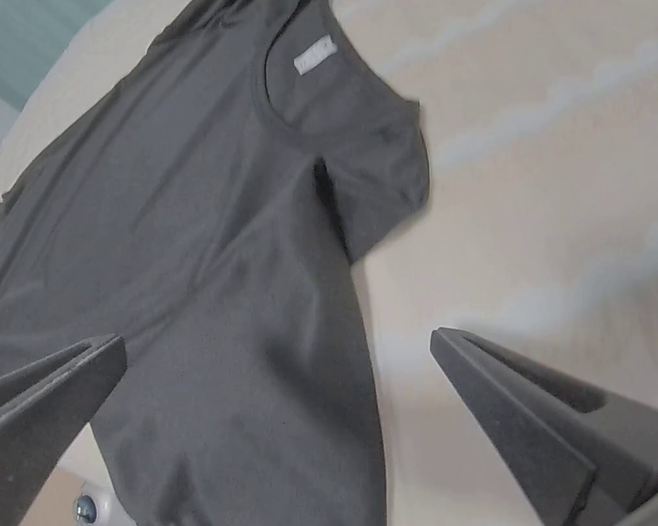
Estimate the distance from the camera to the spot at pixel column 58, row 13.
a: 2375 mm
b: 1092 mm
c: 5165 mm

b

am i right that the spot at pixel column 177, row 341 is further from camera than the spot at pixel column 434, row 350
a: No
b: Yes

b

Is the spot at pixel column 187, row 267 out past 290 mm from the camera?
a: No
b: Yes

a

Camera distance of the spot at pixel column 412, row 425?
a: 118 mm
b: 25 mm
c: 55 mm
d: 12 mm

a

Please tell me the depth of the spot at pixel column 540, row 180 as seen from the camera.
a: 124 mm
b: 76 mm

a

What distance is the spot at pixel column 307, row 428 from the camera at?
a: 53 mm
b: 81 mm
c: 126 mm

c

